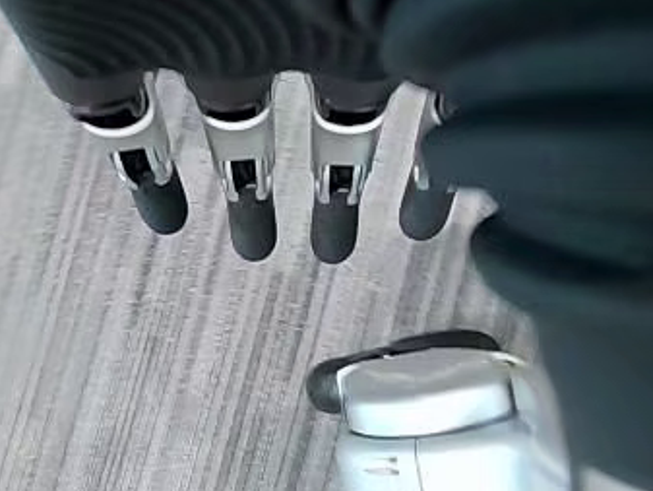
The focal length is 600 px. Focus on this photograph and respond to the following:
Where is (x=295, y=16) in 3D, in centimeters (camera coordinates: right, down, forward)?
(-0.4, -2.8, 8.0)

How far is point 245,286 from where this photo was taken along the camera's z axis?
0.566m

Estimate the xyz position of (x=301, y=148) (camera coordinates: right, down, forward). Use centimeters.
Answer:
(-2.4, -8.9, 59.0)

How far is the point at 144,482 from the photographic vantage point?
53.4cm

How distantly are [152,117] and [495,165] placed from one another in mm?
89

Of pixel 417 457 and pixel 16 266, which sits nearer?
pixel 417 457

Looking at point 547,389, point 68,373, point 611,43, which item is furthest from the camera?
point 68,373

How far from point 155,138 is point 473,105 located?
0.308 ft

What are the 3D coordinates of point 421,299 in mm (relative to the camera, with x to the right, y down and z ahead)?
(88, 51, 561)

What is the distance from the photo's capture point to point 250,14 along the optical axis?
0.263ft

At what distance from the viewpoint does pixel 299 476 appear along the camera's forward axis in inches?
21.00

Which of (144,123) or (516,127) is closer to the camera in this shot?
(516,127)

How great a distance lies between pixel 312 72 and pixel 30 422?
0.565 metres

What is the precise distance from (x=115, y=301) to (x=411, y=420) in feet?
1.295

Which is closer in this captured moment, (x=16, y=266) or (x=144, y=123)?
(x=144, y=123)

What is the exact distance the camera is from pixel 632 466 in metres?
0.098

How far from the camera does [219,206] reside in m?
0.579

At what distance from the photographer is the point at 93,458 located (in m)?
0.538

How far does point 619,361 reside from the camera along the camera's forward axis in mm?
83

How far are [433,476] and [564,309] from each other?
0.185 meters

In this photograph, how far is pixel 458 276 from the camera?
1.853 ft

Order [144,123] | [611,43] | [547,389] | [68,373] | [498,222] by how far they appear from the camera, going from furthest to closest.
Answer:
1. [68,373]
2. [547,389]
3. [144,123]
4. [498,222]
5. [611,43]
